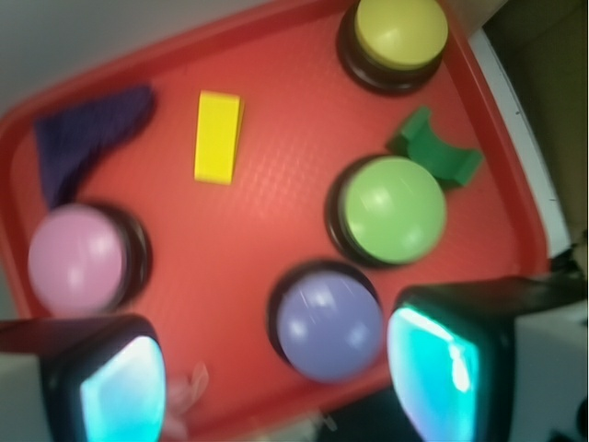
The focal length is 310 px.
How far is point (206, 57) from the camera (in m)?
0.24
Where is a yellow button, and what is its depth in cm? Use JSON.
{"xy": [400, 31], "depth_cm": 20.6}
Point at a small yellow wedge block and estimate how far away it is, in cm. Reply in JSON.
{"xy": [218, 135], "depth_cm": 22.1}
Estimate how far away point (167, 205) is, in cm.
23.3
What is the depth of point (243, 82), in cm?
24.0
